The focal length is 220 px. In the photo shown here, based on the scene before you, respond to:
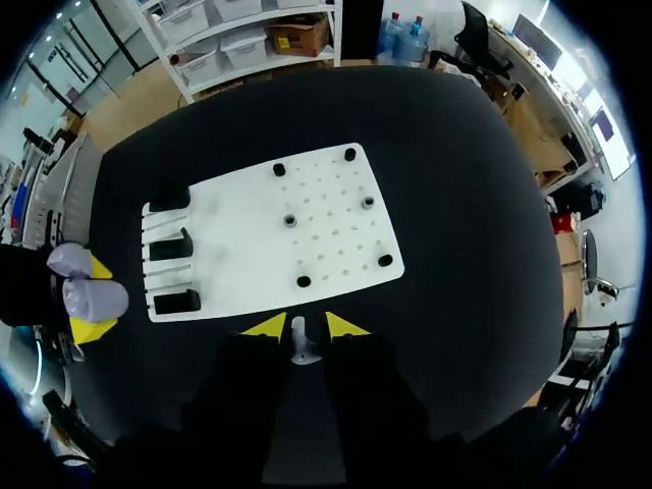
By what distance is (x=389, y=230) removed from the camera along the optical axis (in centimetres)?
20.9

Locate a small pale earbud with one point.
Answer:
[299, 344]

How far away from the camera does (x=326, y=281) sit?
7.91 inches

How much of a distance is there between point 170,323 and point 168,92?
2247 millimetres

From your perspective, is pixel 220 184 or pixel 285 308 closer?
pixel 285 308

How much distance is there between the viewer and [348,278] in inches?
7.91

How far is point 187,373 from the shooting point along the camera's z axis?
0.603 ft

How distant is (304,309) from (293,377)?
0.246 ft

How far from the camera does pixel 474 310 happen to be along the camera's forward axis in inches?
7.47

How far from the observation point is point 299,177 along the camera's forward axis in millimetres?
226

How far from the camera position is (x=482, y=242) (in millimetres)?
207

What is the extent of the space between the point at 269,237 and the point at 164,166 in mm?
206

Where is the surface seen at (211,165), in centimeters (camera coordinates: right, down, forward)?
(-13.0, -9.2, 24.2)

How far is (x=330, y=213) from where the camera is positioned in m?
0.215

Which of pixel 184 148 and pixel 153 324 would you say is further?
pixel 184 148

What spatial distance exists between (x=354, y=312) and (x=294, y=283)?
0.209 ft

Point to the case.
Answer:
(95, 293)

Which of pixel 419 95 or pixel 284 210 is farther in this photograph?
pixel 419 95

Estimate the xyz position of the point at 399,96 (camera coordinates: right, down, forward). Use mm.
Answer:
(133, -218, 260)
